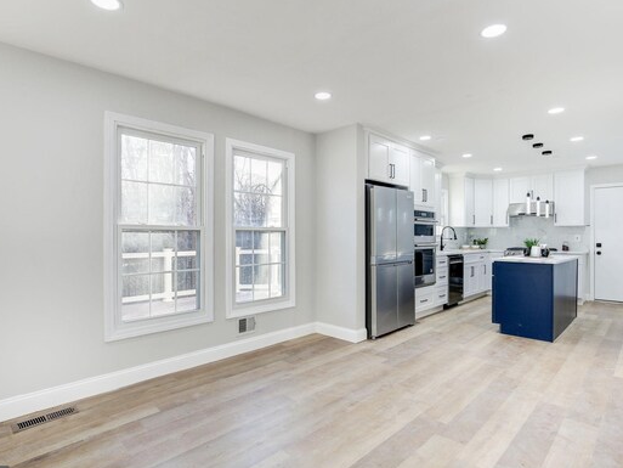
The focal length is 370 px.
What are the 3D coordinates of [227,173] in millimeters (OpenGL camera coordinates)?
(-851, 618, -3754)

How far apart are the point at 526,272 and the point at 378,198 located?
6.53ft

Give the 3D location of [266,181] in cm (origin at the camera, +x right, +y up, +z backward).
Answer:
(-52, 60, -426)

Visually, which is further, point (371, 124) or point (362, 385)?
point (371, 124)

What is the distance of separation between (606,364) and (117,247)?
15.0ft

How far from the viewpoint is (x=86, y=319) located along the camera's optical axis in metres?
2.86

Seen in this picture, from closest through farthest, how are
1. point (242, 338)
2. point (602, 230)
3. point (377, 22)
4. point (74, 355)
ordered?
1. point (377, 22)
2. point (74, 355)
3. point (242, 338)
4. point (602, 230)

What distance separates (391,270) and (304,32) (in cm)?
304

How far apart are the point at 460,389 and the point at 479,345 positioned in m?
1.33

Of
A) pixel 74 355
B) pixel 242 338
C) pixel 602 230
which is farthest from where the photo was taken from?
pixel 602 230

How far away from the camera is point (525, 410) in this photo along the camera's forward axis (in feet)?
8.56

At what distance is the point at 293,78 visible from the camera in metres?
3.06

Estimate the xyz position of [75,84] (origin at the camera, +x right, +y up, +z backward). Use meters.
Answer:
(-1.79, 1.14, -2.82)

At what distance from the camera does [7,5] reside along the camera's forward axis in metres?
2.11

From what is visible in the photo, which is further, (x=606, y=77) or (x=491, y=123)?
(x=491, y=123)

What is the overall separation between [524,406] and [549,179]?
226 inches

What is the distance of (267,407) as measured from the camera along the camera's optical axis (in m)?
2.67

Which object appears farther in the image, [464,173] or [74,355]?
[464,173]

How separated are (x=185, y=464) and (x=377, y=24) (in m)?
2.78

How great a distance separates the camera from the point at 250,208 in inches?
161

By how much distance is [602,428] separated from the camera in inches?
92.9

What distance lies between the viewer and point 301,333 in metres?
4.51

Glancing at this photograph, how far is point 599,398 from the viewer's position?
2.80 meters
